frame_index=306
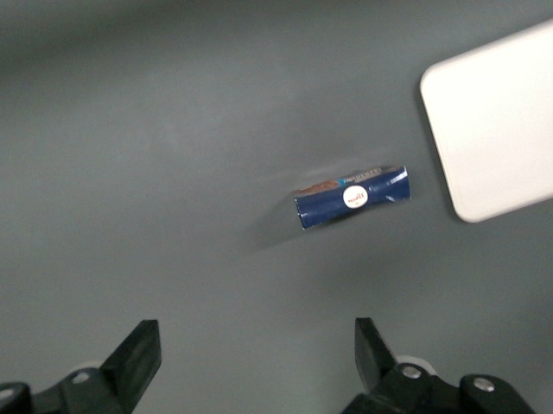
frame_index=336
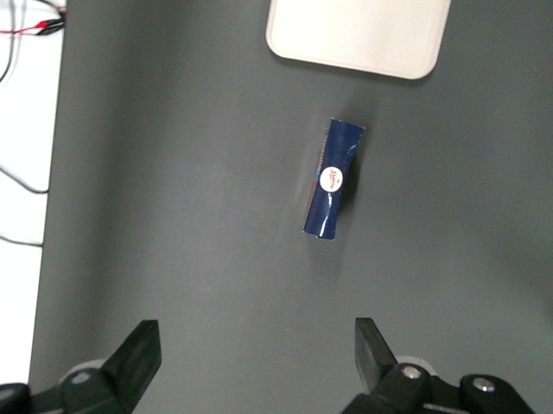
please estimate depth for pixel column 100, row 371 11 centimetres
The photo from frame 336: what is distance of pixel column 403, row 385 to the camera 10 centimetres
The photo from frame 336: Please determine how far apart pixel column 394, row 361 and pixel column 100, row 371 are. 10 centimetres
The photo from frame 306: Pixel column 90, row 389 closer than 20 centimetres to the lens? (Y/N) Y
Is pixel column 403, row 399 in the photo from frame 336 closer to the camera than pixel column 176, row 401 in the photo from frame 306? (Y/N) Y
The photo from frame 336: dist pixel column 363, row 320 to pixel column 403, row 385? 4 centimetres
